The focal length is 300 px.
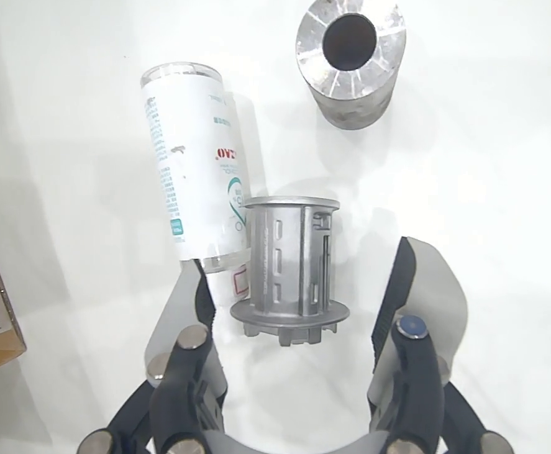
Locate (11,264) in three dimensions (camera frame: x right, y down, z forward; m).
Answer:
(-0.199, 0.029, 0.240)

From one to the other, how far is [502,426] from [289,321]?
153 millimetres

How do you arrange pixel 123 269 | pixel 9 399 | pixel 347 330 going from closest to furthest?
pixel 347 330
pixel 123 269
pixel 9 399

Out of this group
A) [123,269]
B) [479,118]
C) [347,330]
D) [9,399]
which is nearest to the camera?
[479,118]

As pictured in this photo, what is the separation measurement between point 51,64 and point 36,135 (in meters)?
0.046

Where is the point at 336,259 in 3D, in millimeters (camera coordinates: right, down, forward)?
(34, 20, 166)

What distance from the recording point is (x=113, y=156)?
197 mm

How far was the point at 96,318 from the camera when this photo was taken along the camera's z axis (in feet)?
0.733

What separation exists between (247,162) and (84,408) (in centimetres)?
23.7

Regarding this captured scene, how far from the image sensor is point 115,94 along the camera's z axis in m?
0.190

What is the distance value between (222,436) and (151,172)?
16.2 centimetres

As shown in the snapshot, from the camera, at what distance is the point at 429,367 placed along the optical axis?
6.8 cm

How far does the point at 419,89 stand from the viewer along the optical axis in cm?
14.1

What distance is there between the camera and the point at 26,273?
23.7cm

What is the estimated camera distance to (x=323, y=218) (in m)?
0.124

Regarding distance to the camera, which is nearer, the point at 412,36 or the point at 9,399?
the point at 412,36

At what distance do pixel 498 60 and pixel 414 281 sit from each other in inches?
4.78

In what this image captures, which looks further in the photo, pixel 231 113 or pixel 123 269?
pixel 123 269

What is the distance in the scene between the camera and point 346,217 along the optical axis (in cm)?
16.1

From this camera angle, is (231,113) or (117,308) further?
(117,308)

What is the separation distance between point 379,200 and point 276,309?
3.14 inches

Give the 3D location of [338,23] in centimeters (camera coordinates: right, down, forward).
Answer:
(2.2, -7.2, 10.5)

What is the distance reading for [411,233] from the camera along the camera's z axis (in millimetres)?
152
